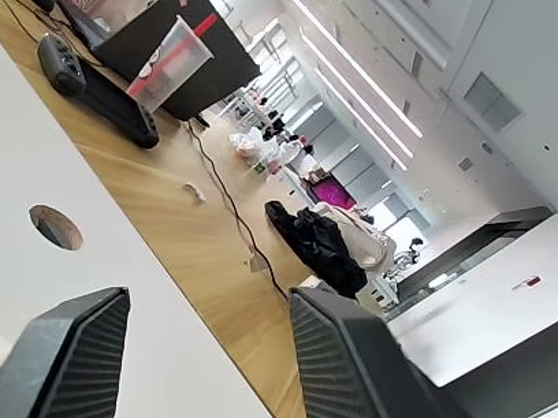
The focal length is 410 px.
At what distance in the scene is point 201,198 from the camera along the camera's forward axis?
2.322ft

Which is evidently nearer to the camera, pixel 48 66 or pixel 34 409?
pixel 34 409

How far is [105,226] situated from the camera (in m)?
0.390

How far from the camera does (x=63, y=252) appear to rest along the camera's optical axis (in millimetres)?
305

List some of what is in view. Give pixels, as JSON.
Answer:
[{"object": "wooden desk", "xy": [178, 220]}]

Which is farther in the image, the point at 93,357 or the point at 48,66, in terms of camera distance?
the point at 48,66

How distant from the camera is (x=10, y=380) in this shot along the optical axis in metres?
0.055

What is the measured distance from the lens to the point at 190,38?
74.2 centimetres

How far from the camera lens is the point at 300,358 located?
9.2cm

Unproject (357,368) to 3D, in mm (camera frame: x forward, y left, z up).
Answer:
(64, -12, -25)

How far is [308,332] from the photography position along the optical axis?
86mm

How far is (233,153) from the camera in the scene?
1.219m

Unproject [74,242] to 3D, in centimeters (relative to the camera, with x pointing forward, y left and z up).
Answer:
(32.6, 17.0, -2.6)

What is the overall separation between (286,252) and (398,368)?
85.0 cm

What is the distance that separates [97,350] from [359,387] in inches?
1.89

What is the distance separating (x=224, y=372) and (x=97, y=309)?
0.330 meters

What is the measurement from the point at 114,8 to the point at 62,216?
913 millimetres
